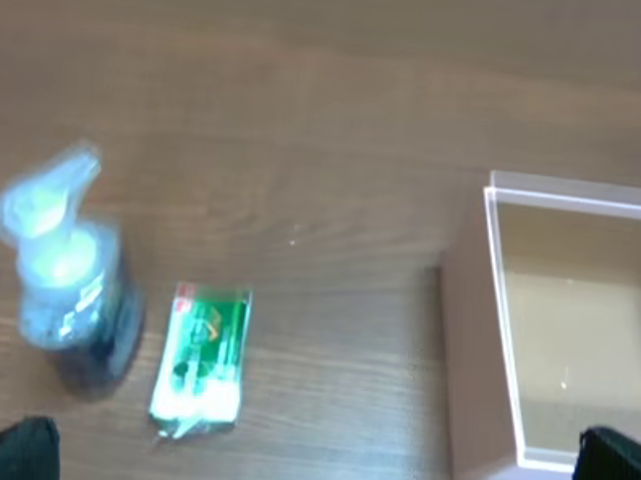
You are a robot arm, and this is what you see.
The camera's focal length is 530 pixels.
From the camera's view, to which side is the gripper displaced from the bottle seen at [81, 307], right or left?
Right
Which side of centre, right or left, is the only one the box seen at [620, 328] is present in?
Right
